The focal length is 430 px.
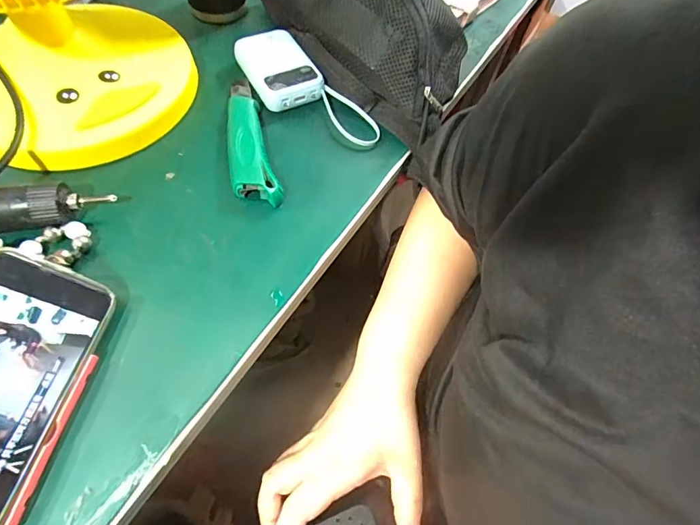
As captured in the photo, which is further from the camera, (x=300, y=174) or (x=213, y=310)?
(x=300, y=174)

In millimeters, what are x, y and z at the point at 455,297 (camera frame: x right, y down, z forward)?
(89, 29, 358)

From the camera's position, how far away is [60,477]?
0.891 feet

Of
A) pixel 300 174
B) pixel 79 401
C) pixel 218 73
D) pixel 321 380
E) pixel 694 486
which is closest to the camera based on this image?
pixel 694 486

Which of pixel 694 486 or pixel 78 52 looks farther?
pixel 78 52

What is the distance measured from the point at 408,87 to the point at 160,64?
0.241 metres

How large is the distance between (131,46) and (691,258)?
1.539 feet

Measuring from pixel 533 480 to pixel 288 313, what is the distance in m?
0.194

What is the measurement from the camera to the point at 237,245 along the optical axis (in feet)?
1.155

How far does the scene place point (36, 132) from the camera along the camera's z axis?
1.197 feet

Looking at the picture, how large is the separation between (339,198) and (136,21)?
281mm

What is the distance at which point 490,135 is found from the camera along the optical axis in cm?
24.3

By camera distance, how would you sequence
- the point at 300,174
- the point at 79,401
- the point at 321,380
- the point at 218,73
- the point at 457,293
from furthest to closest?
1. the point at 321,380
2. the point at 218,73
3. the point at 300,174
4. the point at 457,293
5. the point at 79,401

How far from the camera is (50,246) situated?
34.2 cm

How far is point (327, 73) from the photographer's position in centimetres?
43.8

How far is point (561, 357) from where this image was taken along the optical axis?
18.8cm

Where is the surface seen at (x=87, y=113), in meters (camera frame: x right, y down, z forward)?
(-0.229, -0.131, 0.377)

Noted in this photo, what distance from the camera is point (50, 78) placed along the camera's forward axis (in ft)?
1.248

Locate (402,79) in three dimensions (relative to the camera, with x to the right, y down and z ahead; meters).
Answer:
(0.050, -0.172, 0.389)

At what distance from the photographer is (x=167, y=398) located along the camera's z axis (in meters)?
0.295

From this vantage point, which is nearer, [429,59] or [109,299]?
[109,299]

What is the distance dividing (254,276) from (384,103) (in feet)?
0.718

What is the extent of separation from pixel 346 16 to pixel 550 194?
317mm
